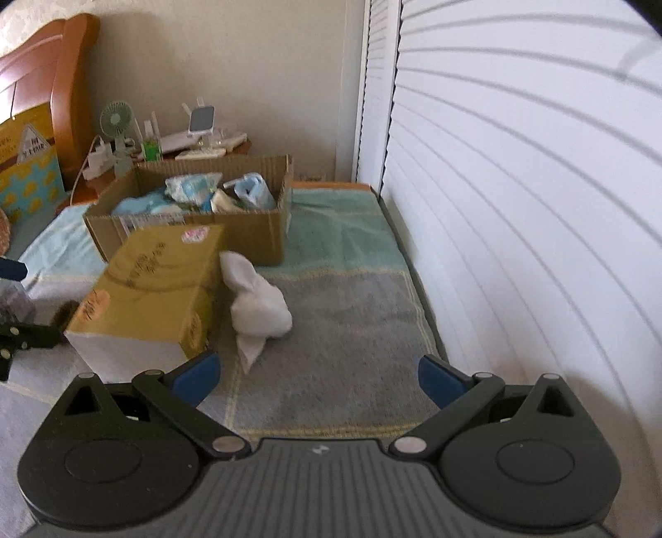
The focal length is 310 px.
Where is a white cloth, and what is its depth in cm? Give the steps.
Pixel: (260, 314)
Edge pixels: (231, 313), (284, 301)
Size in pixels = sqrt((284 - 231)^2 + (313 - 301)^2) = 54 px
Physical size: about 4.1 cm
Distance = focal length * physical size / size in pixels = 310 * 4.1 / 54 = 23.5 cm
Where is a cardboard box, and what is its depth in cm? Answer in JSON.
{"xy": [150, 311], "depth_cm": 17.2}
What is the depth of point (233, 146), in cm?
76.6
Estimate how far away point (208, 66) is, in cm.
71.6
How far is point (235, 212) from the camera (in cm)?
25.7
